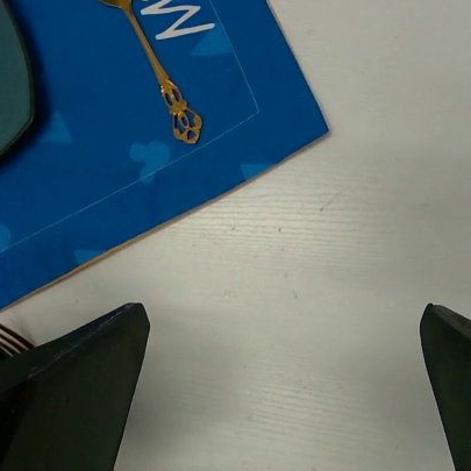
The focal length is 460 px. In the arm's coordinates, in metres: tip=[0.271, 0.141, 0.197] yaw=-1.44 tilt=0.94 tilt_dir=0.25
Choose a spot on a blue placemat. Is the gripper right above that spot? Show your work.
Blue placemat: at (102, 172)
Going straight down, the gripper lands at: (327, 296)
Offset right in the image ≈ -0.182 m
Offset up in the image ≈ 0.102 m
Image right, in the arm's axes = (cos(yaw), sin(yaw)) = (cos(-1.44), sin(-1.44)) = (0.130, -0.991)
Image up, in the arm's axes = (-sin(yaw), cos(yaw)) = (0.991, 0.130)
Move = offset right × image right + offset up × image up = -0.182 × (0.130, -0.991) + 0.102 × (0.991, 0.130) = (0.077, 0.194) m
Target = tip + move = (0.271, 0.141) + (0.077, 0.194) = (0.348, 0.335) m
Length of the move = √(0.077² + 0.194²) = 0.209 m
Lined up (within 0.02 m)? 0.209 ≥ 0.02, so no
